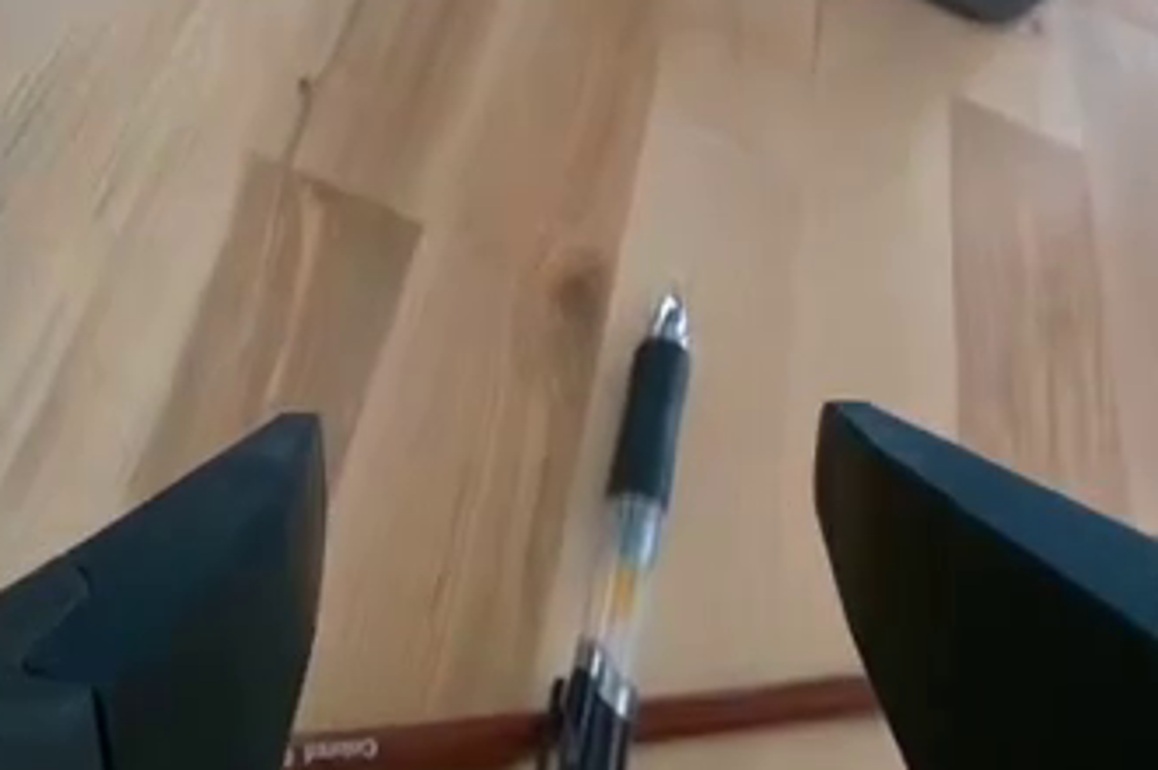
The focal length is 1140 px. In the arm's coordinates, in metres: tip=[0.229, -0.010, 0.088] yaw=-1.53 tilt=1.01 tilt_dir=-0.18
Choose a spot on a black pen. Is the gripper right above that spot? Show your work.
Black pen: at (596, 705)
Where the gripper would land: (334, 712)
Gap right in the image ≈ 0.044 m
Gap up in the image ≈ 0.003 m
Image right, in the arm's axes = (cos(yaw), sin(yaw)) = (cos(-1.53), sin(-1.53)) = (0.041, -0.999)
Image up, in the arm's axes = (-sin(yaw), cos(yaw)) = (0.999, 0.041)
Move = gap right × image right + gap up × image up = 0.044 × (0.041, -0.999) + 0.003 × (0.999, 0.041) = (0.005, -0.044) m
New position = tip + move = (0.229, -0.010) + (0.005, -0.044) = (0.234, -0.054) m
Distance to move = √(0.005² + (-0.044)²) = 0.044 m
Lined up (within 0.02 m)? 0.044 ≥ 0.02, so no
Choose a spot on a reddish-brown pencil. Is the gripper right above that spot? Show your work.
Reddish-brown pencil: at (470, 743)
Where the gripper would land: (334, 712)
Gap right in the image ≈ 0.023 m
Gap up in the image ≈ -0.003 m
Image right, in the arm's axes = (cos(yaw), sin(yaw)) = (cos(-1.53), sin(-1.53)) = (0.041, -0.999)
Image up, in the arm's axes = (-sin(yaw), cos(yaw)) = (0.999, 0.041)
Move = gap right × image right + gap up × image up = 0.023 × (0.041, -0.999) + (-0.003) × (0.999, 0.041) = (-0.002, -0.023) m
New position = tip + move = (0.229, -0.010) + (-0.002, -0.023) = (0.227, -0.033) m
Distance to move = √((-0.002)² + (-0.023)²) = 0.023 m
Lined up (within 0.02 m)? 0.023 ≥ 0.02, so no
